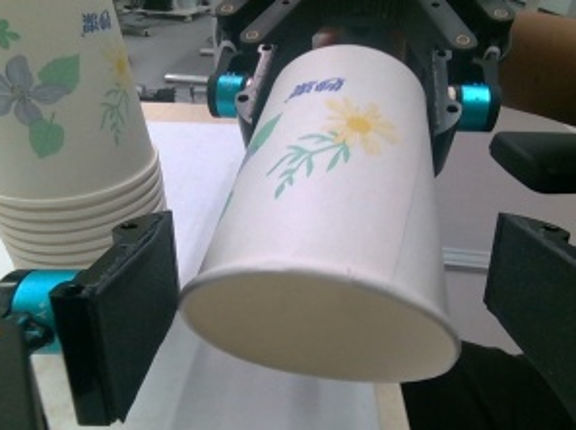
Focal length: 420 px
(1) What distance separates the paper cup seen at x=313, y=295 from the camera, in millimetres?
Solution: 87 mm
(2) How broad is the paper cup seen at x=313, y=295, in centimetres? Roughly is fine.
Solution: 5 cm
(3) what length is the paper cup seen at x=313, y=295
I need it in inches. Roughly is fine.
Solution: 4 in
